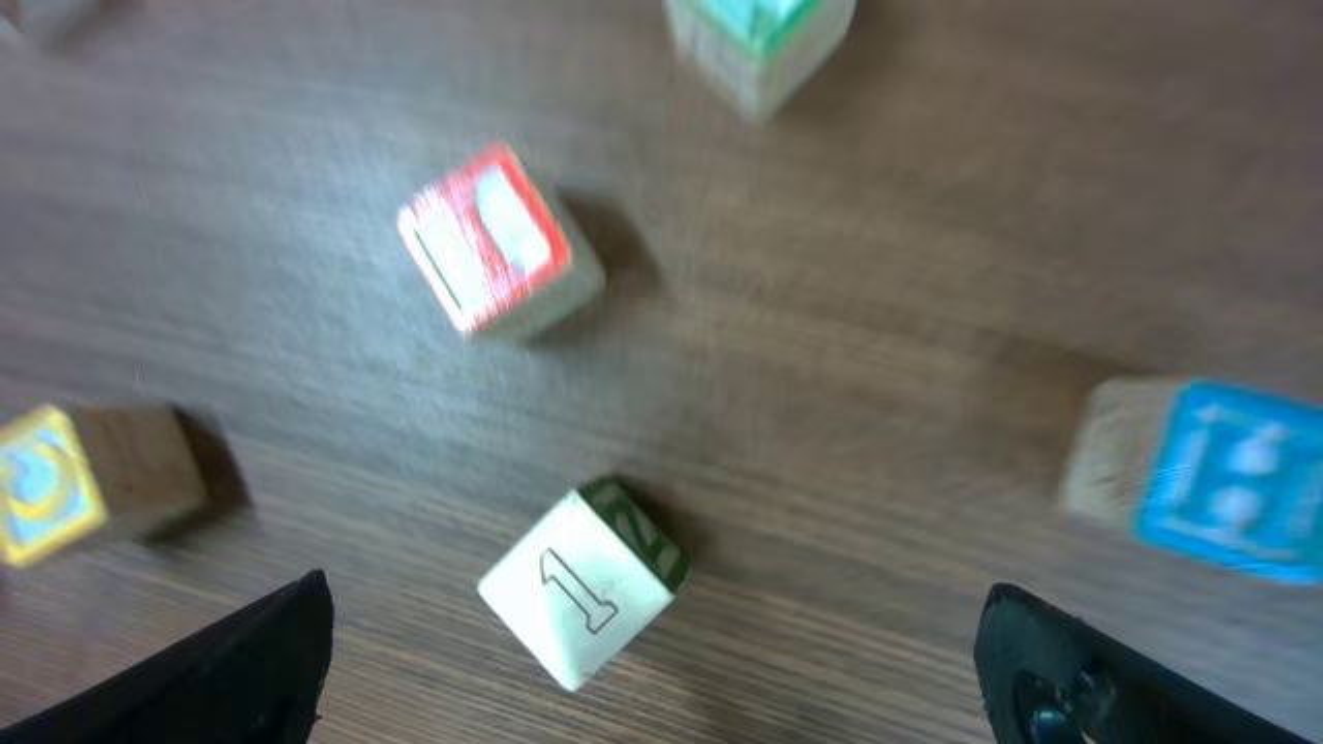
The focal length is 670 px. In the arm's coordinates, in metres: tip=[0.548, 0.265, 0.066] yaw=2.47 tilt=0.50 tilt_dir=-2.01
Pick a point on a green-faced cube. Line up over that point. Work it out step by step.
Green-faced cube: at (581, 585)
Going straight down, the gripper lands at: (690, 531)
Error right in the image ≈ -0.020 m
Error up in the image ≈ -0.006 m
Image right, in the arm's axes = (cos(yaw), sin(yaw)) = (cos(2.47), sin(2.47)) = (-0.783, 0.622)
Image up, in the arm's axes = (-sin(yaw), cos(yaw)) = (-0.622, -0.783)
Move = error right × image right + error up × image up = -0.020 × (-0.783, 0.622) + (-0.006) × (-0.622, -0.783) = (0.019, -0.008) m
Goal = tip + move = (0.548, 0.265) + (0.019, -0.008) = (0.567, 0.257) m
Length of the move = √(0.019² + (-0.008)²) = 0.021 m
Lined up before moving (within 0.02 m)? 0.021 ≥ 0.02, so no
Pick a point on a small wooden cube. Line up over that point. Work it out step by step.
Small wooden cube: at (98, 468)
Going straight down, the gripper lands at: (690, 531)
Error right in the image ≈ -0.137 m
Error up in the image ≈ 0.015 m
Image right, in the arm's axes = (cos(yaw), sin(yaw)) = (cos(2.47), sin(2.47)) = (-0.783, 0.622)
Image up, in the arm's axes = (-sin(yaw), cos(yaw)) = (-0.622, -0.783)
Move = error right × image right + error up × image up = -0.137 × (-0.783, 0.622) + 0.015 × (-0.622, -0.783) = (0.098, -0.097) m
Goal = tip + move = (0.548, 0.265) + (0.098, -0.097) = (0.646, 0.168) m
Length of the move = √(0.098² + (-0.097)²) = 0.138 m
Lined up before moving (within 0.02 m)? 0.138 ≥ 0.02, so no
